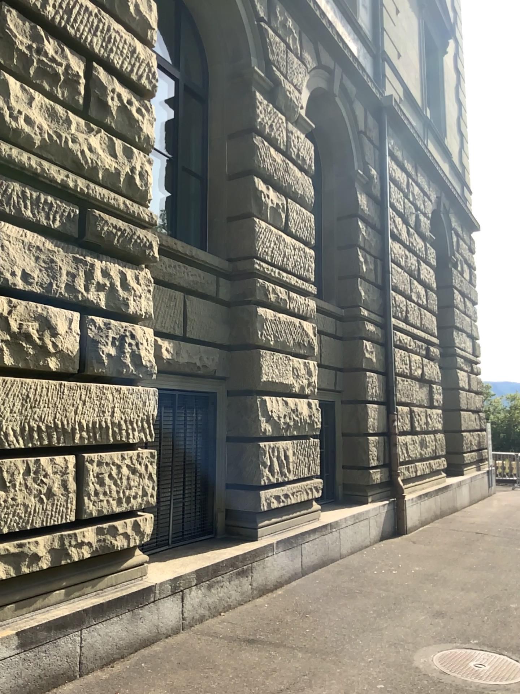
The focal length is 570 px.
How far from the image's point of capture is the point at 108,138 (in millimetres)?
4742

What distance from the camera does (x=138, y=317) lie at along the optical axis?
4.80 metres

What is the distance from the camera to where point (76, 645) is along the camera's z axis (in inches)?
148

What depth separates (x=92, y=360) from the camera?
4.24 m

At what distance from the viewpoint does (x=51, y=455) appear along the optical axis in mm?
3850

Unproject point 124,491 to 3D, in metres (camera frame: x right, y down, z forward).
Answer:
(-1.04, 1.17, 4.43)

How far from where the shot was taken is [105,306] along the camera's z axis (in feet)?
14.6

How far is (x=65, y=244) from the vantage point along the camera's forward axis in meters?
4.17

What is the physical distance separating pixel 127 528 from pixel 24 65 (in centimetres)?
345

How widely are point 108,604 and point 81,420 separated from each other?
4.21 feet

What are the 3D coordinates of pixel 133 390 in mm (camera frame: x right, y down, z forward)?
(-1010, 407, 4598)

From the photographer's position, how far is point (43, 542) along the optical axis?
3.75 m

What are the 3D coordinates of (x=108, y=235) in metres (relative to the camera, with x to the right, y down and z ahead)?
(-1.20, -0.82, 4.57)

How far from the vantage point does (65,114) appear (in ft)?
14.1
